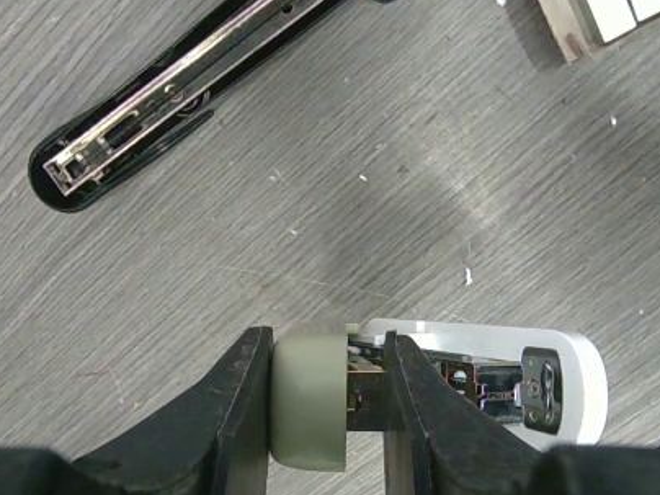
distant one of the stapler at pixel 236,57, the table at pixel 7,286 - the table
